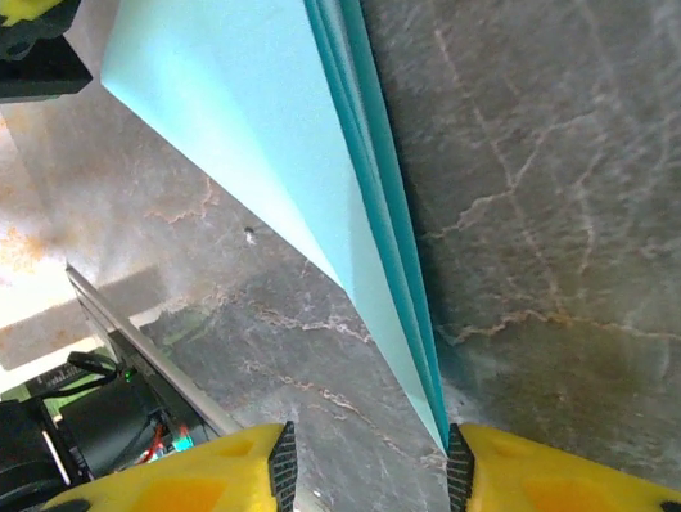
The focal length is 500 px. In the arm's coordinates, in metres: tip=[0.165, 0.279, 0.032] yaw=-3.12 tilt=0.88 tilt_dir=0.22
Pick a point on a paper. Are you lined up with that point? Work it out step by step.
Paper: pixel (239, 53)
Spot straight below the gripper: (417, 414)
Error right in the image ≈ -0.055 m
Error up in the image ≈ 0.059 m
Image right, in the arm's axes = (cos(yaw), sin(yaw)) = (cos(-3.12), sin(-3.12)) = (-1.000, -0.022)
Image up, in the arm's axes = (-sin(yaw), cos(yaw)) = (0.022, -1.000)
Move = error right · image right + error up · image up = -0.055 · (-1.000, -0.022) + 0.059 · (0.022, -1.000) = (0.056, -0.058) m
Goal = tip + move = (0.165, 0.279) + (0.056, -0.058) = (0.221, 0.221) m
Distance to move = √(0.056² + (-0.058)²) = 0.081 m
Lined up (within 0.02 m)? 0.081 ≥ 0.02, so no
